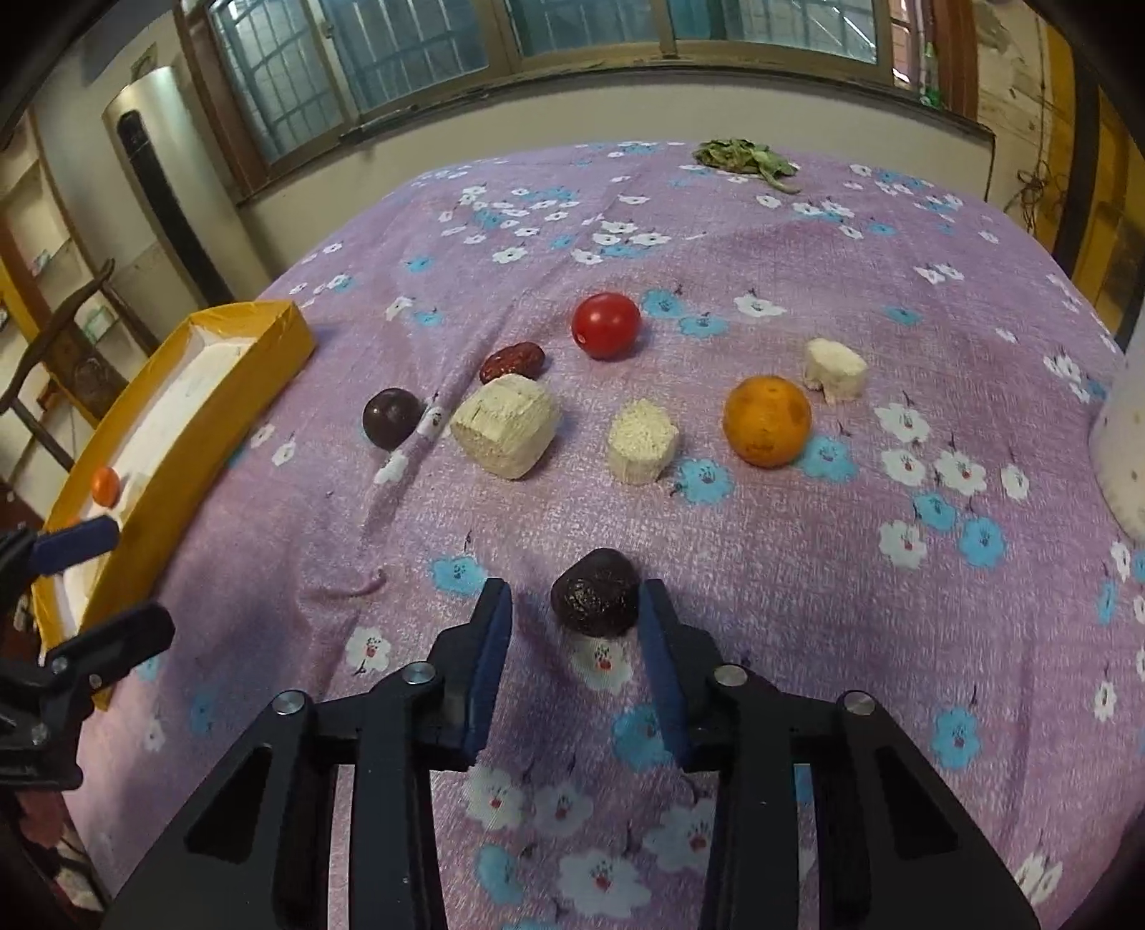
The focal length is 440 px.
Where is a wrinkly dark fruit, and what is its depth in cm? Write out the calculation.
Location: (594, 595)
Endpoints: (591, 636), (597, 549)
Apparent size = √((597 − 591)² + (636 − 549)²) = 87 px
Real size ≈ 2.5 cm
Depth = focal length × real size / apparent size = 440 × 2.5 / 87 = 12.6 cm
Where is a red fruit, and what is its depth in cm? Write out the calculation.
Location: (606, 321)
Endpoints: (571, 326), (640, 326)
Apparent size = 640 − 571 = 69 px
Real size ≈ 3.0 cm
Depth = focal length × real size / apparent size = 440 × 3.0 / 69 = 19.1 cm
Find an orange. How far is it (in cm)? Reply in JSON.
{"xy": [765, 411], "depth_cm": 13.2}
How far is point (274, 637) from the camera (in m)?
0.141
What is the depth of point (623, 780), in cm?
9.8
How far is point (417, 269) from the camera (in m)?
0.309
